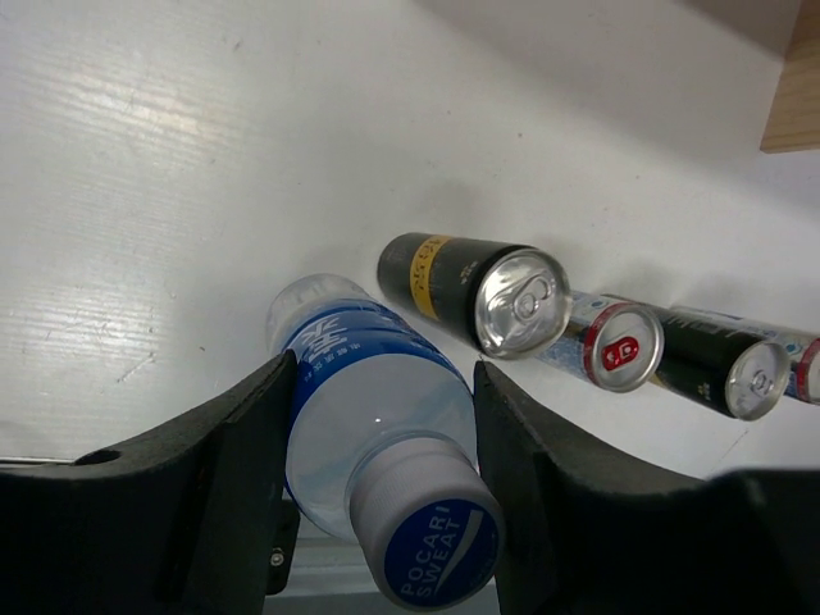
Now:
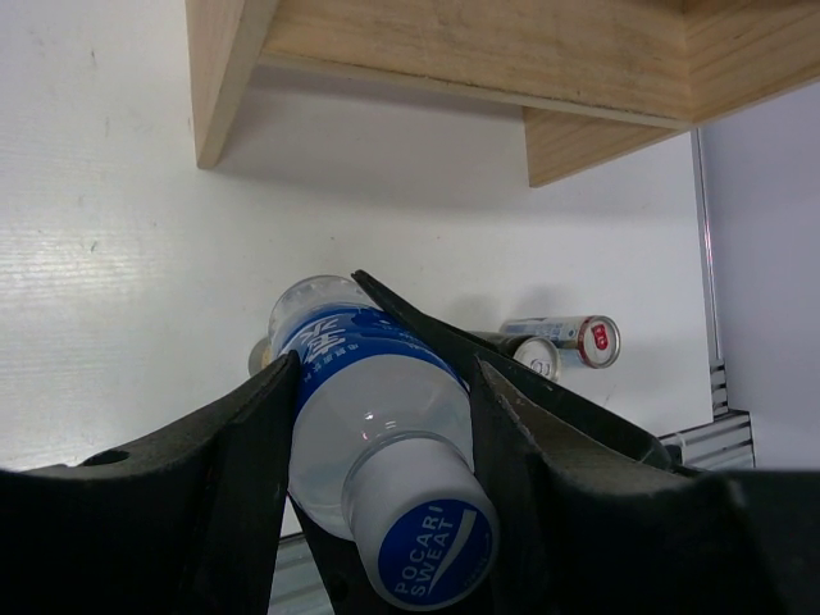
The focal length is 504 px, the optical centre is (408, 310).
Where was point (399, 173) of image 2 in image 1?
[620, 79]
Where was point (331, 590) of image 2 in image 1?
moved
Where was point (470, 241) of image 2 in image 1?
[670, 195]
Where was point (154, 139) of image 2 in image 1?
out of view
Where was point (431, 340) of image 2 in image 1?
moved
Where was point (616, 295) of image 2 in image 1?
[802, 315]
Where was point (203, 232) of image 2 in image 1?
[373, 74]
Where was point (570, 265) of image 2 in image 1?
[766, 263]
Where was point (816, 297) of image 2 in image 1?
out of view
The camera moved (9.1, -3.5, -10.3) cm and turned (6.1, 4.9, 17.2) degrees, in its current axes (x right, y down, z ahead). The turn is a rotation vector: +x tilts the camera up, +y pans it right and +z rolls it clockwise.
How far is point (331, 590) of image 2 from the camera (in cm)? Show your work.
In image 1: it moved, so can't triangulate
Depth ~ 15.3 cm
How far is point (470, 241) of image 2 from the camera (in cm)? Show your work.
In image 1: (670, 195)
Lens distortion: small
Without the rotation = (670, 195) rotated by (-6.1, -4.9, -17.2) degrees = (578, 191)
Parallax in x = 578 - 470 = 108 px
Pixels from centre = 578 - 408 = 170 px
Depth = (focal length * move right - pixels from centre * move ahead) / parallax = (504 * 9.1 - 170 * (-10.3)) / 108 = (4586.4 - (-1751)) / 108 = 6337.4 / 108 = 58.7 cm
